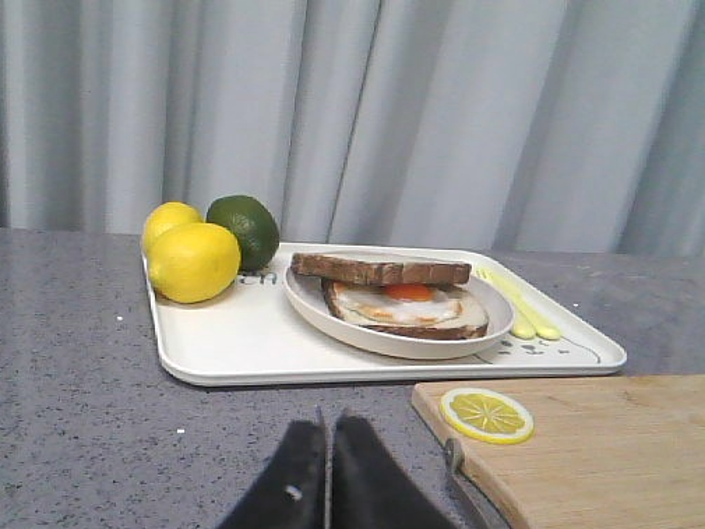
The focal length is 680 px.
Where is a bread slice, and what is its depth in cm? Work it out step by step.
Location: (351, 268)
Edge pixels: (291, 265), (469, 274)
Span in the image = √((469 − 291)² + (274 − 265)²) = 178 px
Real span ≈ 15.5 cm
Depth = focal length × real span / span in the image = 680 × 15.5 / 178 = 59.2 cm
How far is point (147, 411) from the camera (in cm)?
41.5
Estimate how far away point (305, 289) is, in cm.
59.0
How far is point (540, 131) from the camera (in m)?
0.820
